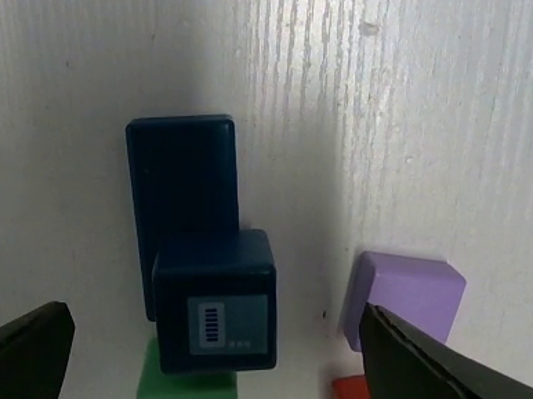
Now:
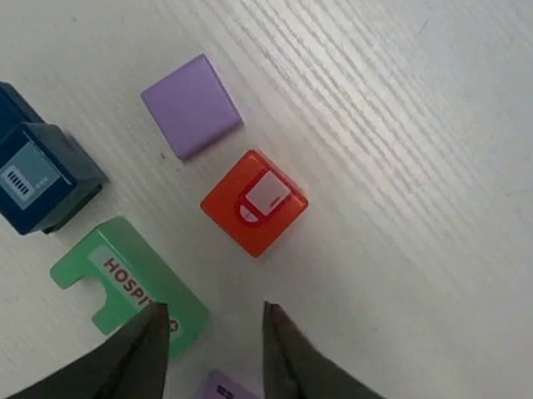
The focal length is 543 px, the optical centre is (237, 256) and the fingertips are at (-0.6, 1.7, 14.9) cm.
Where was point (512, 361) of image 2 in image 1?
out of view
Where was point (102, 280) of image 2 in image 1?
out of view
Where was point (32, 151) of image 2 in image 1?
[260, 308]
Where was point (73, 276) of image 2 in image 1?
out of view
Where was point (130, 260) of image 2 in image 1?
out of view
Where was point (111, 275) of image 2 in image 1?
out of view
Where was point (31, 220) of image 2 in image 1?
[187, 365]
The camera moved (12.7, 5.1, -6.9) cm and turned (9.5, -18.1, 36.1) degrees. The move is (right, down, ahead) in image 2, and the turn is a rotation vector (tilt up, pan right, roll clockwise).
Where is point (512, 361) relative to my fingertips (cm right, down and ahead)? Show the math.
In image 1: out of view, so can't triangulate
Depth by eye ≈ 23.4 cm
Right of the camera ≈ 12.0 cm
Down from the camera ≈ 4.6 cm
Offset = (right, down, depth) - fingertips = (12.0, 4.6, 23.4) - (-0.6, 1.7, 14.9) = (12.6, 2.9, 8.5) cm
Between the fingers? no
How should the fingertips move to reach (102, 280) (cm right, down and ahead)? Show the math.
In image 1: out of view, so can't triangulate
Depth by eye ≈ 21.2 cm
Right of the camera = (x - centre x) · depth / focal length = (102 - 237) · 21.2 / 543 = -5.3 cm
Down from the camera = (y - centre y) · depth / focal length = (280 - 256) · 21.2 / 543 = 0.9 cm
Offset = (right, down, depth) - fingertips = (-5.3, 0.9, 21.2) - (-0.6, 1.7, 14.9) = (-4.7, -0.8, 6.3) cm
Between the fingers? no
